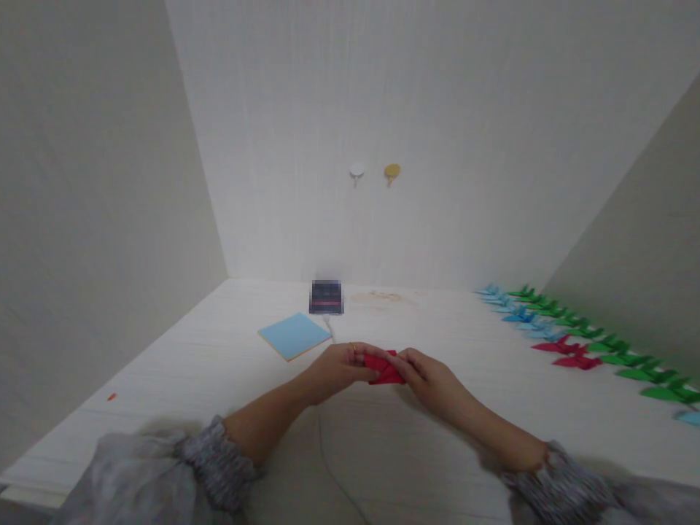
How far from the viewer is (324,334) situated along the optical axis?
1.423 feet

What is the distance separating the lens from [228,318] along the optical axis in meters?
0.447

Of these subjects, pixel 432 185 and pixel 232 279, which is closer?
pixel 432 185

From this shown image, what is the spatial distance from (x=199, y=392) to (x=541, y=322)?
0.649 metres

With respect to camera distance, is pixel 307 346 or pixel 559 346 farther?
pixel 559 346

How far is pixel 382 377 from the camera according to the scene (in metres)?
0.308

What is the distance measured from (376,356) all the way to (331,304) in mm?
230

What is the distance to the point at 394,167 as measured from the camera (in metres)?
0.479

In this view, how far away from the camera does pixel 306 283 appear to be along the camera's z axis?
627 millimetres

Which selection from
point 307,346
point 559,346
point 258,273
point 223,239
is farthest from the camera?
point 258,273

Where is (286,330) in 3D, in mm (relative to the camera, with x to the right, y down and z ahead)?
(-127, 176, 433)

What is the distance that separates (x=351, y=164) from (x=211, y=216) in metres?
0.370

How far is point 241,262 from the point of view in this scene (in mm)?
605

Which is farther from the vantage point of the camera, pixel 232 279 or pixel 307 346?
pixel 232 279

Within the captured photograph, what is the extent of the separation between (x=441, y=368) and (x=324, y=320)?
245mm

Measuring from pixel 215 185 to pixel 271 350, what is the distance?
1.588ft

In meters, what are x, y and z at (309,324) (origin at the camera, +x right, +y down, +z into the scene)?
(-0.086, 0.168, 0.457)

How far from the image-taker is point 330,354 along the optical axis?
0.940ft

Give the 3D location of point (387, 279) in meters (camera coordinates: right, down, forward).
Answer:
(0.093, 0.061, 0.631)

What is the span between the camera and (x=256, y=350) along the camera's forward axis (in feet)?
1.233

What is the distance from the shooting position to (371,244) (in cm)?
58.1

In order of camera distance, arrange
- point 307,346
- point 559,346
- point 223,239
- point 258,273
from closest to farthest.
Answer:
point 307,346, point 559,346, point 223,239, point 258,273

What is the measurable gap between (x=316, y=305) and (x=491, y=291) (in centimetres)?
45.8
